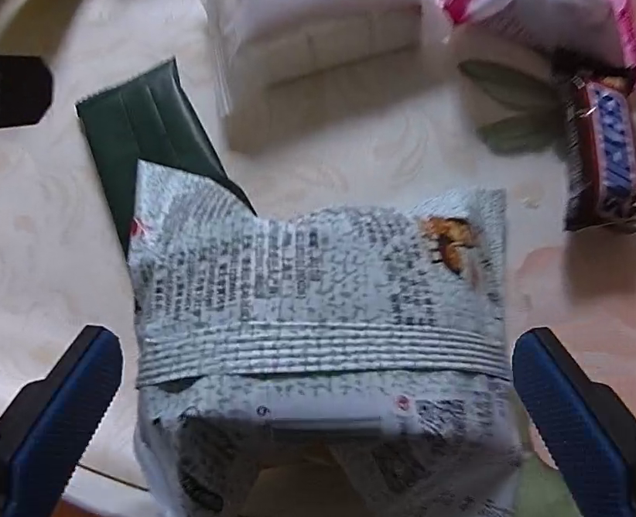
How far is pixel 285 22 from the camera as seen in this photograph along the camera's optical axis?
0.528ft

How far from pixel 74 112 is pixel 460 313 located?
0.189m

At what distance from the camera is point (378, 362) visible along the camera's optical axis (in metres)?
0.092

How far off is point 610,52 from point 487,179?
0.082 m

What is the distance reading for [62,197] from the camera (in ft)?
0.596

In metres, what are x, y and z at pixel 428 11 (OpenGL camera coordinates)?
(0.050, 0.108, -0.187)

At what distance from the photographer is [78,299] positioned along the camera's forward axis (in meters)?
0.168

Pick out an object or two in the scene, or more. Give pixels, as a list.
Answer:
- grey printed bag (320, 314)

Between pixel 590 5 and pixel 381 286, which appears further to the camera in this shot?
pixel 590 5

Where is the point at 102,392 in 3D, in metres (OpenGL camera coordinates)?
(-0.048, -0.032, -0.097)

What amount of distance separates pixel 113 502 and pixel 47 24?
247 mm

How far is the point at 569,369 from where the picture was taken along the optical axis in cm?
8.8

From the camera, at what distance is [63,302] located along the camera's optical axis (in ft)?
0.551

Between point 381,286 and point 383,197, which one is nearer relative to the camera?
point 381,286

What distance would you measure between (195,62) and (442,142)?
0.113 meters

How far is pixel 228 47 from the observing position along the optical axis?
0.541 feet

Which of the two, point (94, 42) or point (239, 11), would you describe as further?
point (94, 42)

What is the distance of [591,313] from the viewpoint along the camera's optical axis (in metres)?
0.146
